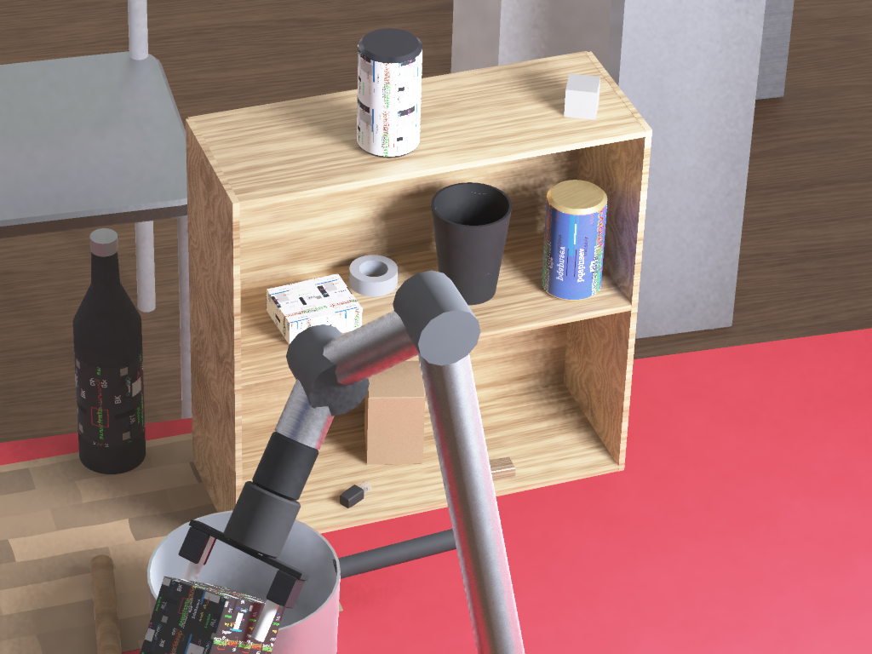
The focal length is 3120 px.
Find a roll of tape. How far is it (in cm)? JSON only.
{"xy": [373, 283], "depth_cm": 341.8}
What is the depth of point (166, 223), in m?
5.095
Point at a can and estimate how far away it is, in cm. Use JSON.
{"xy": [574, 240], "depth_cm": 338.0}
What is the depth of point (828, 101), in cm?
546.3
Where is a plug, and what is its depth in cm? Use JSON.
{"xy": [354, 494], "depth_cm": 348.5}
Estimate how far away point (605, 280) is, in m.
3.467
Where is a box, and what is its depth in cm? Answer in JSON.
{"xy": [313, 306], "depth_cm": 336.2}
